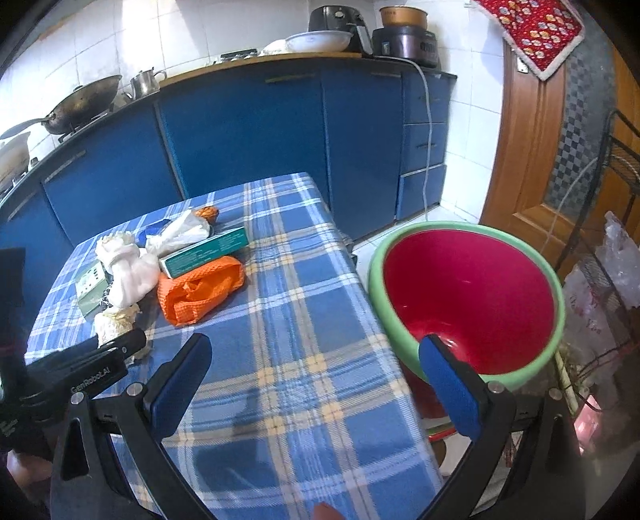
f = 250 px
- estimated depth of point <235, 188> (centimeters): 40.0
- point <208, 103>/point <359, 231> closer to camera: point <208, 103>
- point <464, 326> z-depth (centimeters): 38.3
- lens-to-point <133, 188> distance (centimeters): 47.8
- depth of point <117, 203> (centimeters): 46.8
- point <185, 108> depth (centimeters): 44.4
